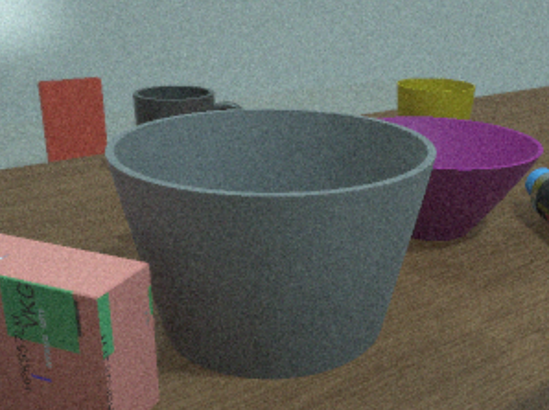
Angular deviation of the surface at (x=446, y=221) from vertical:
35 deg
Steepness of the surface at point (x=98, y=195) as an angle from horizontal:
0 deg
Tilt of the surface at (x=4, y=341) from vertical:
0 deg
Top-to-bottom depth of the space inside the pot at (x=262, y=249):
10.9 centimeters
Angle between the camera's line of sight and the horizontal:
20 deg
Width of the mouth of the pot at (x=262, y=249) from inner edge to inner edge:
17.9 centimeters
